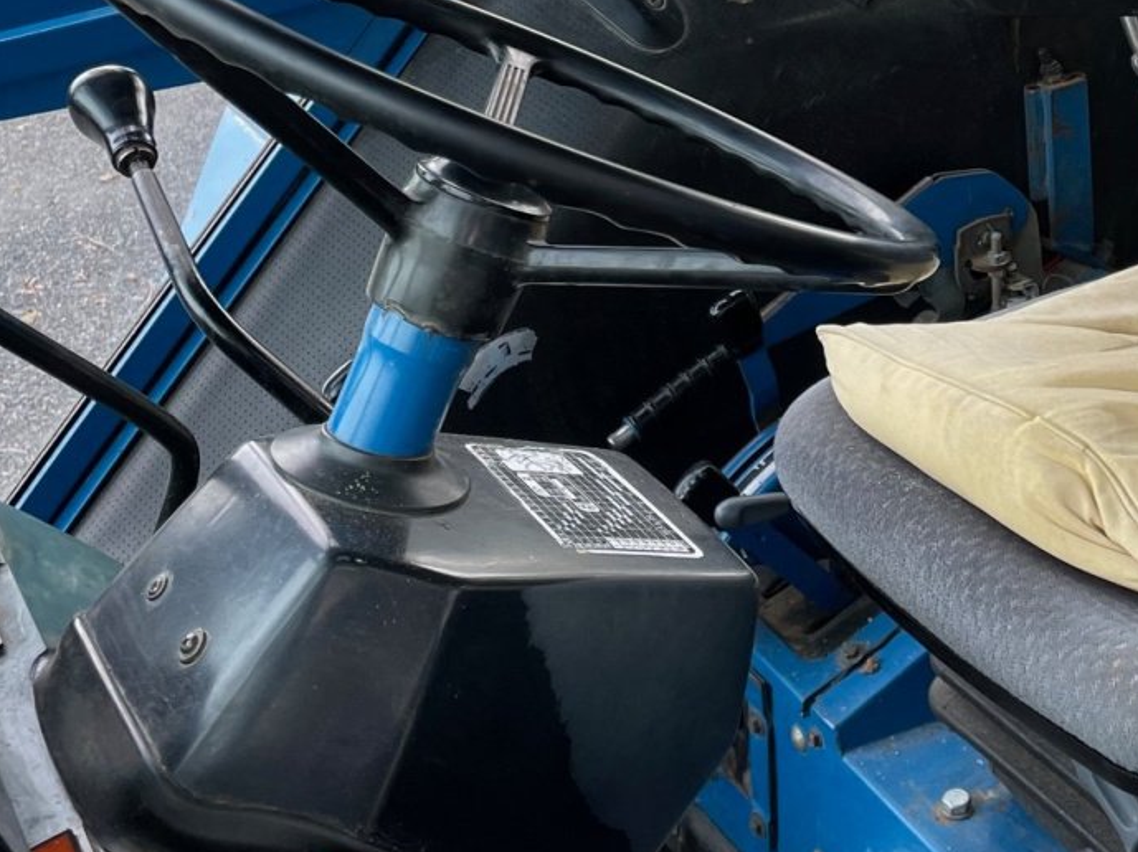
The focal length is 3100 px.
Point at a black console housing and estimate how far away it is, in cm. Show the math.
Location: (413, 694)
Edge pixels: (38, 694), (735, 694)
Size in the image = 735 − 38 = 697 px
Actual size ≈ 31.3 cm
Depth = focal length × actual size ÷ size in the image = 3100 × 31.3 ÷ 697 = 139.2 cm
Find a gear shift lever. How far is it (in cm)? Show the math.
Location: (139, 165)
Edge pixels: (86, 71), (303, 423)
Size in the image = √((303 − 86)² + (423 − 71)²) = 414 px
Actual size ≈ 20.3 cm
Depth = focal length × actual size ÷ size in the image = 3100 × 20.3 ÷ 414 = 152.0 cm
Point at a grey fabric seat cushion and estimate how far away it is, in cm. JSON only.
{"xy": [1125, 636], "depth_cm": 147.1}
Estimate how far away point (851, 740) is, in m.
1.771
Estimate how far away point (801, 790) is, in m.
1.810
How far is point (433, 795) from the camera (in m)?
1.395
